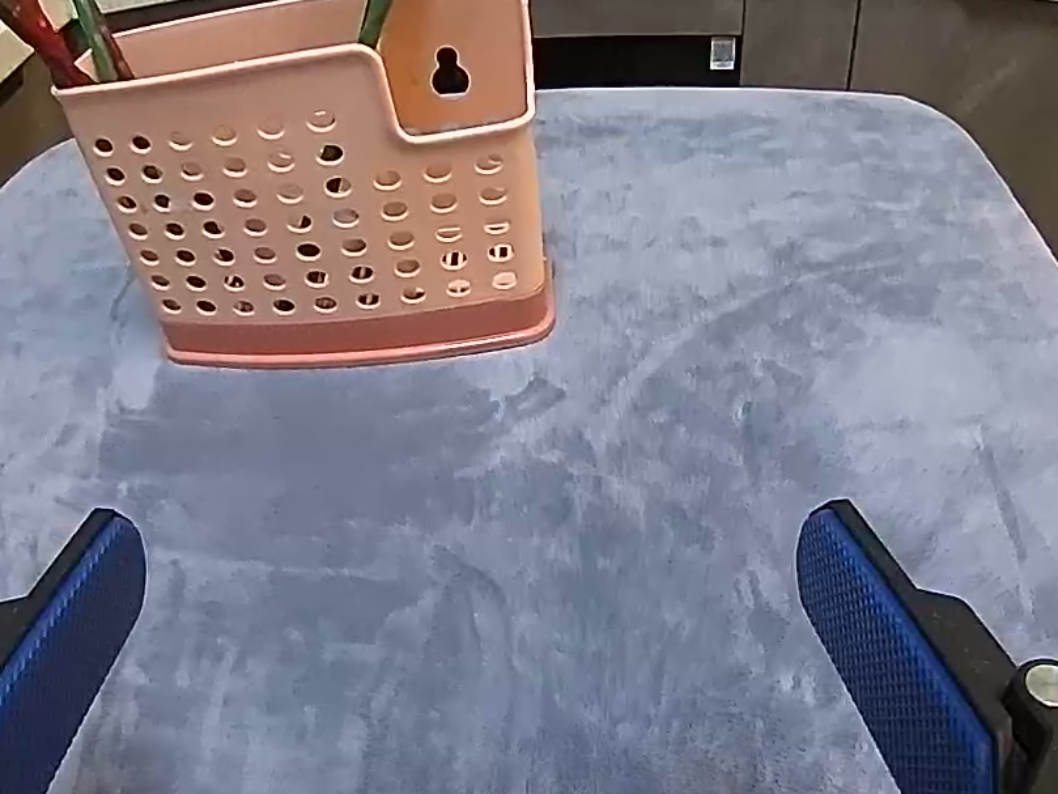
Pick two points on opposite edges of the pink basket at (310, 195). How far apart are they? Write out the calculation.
Physical size ≈ 15.8 cm
Opposite edges: (285, 1), (331, 363)
Size in pixels = √((331 − 285)² + (363 − 1)²) = 365 px
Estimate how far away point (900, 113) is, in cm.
47.4
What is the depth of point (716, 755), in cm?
20.6
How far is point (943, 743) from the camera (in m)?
0.067
